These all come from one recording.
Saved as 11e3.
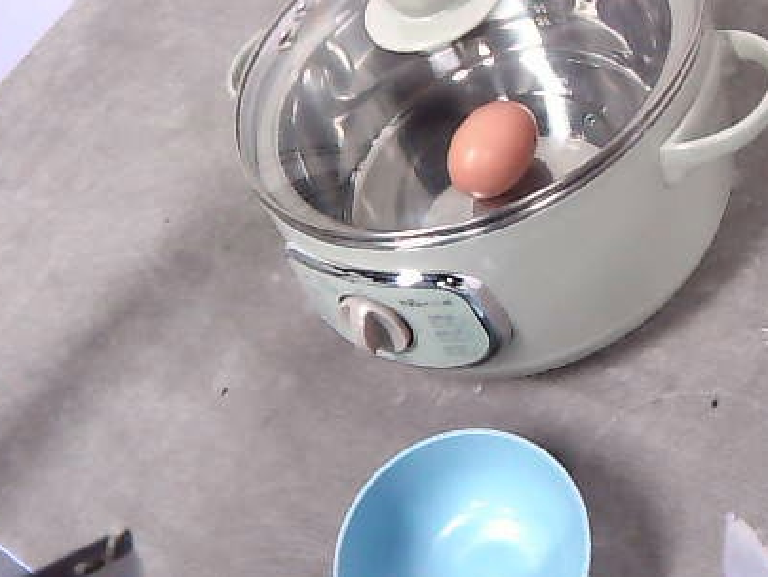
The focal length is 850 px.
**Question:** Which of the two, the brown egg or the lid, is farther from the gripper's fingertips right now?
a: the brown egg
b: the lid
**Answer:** b

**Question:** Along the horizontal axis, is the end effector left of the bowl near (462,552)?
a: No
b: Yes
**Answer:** b

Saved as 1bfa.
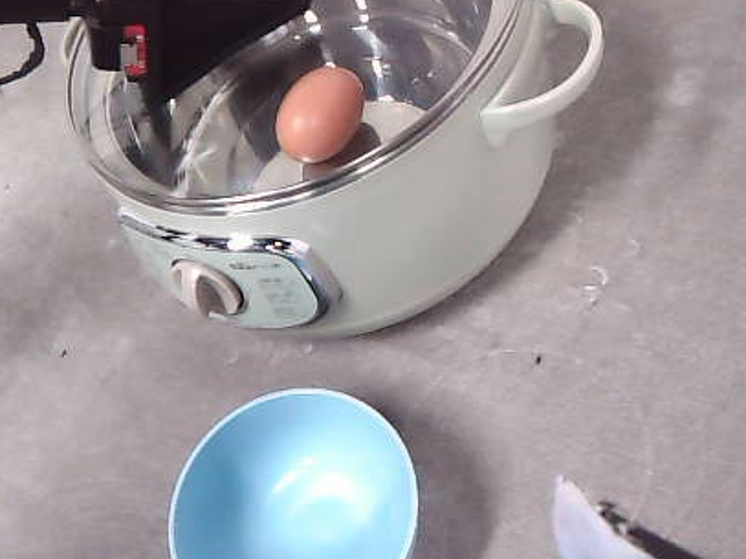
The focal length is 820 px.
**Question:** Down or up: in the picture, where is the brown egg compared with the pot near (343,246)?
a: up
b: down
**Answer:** a

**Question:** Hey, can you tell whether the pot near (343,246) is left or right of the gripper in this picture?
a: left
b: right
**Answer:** b

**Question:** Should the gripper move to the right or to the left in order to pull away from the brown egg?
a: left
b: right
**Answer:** a

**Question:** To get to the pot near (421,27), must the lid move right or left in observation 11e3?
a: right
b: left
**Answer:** b

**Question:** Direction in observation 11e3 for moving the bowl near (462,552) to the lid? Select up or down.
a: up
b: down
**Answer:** a

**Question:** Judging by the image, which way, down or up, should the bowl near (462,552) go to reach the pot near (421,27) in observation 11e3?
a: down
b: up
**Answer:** b

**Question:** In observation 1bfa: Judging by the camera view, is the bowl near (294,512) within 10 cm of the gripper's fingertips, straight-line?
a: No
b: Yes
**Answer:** a

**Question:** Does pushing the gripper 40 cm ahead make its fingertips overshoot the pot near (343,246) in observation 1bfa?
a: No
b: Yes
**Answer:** b

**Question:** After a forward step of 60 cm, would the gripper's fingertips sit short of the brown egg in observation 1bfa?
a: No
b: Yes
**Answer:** a

